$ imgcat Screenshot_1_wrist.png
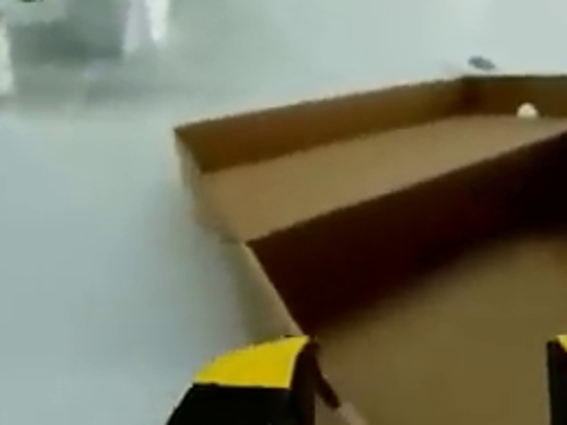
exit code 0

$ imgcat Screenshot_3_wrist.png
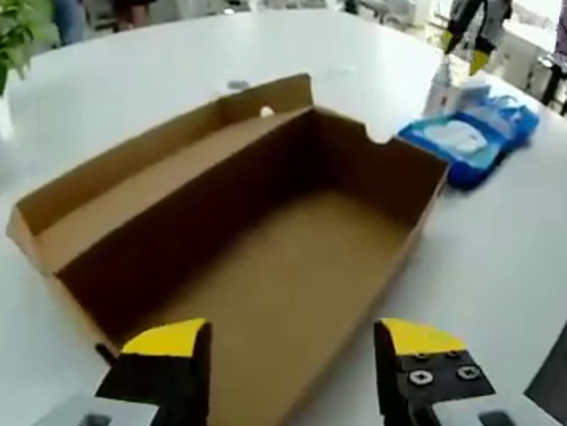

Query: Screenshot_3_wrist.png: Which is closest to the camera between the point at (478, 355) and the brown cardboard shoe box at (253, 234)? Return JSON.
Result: {"estimate": "point at (478, 355)"}
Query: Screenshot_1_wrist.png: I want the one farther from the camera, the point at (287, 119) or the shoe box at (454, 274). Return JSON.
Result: {"estimate": "point at (287, 119)"}
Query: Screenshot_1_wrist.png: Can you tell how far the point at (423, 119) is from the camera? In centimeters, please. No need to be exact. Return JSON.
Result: {"estimate_cm": 41}
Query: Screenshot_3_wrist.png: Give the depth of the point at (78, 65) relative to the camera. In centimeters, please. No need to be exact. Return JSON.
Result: {"estimate_cm": 65}
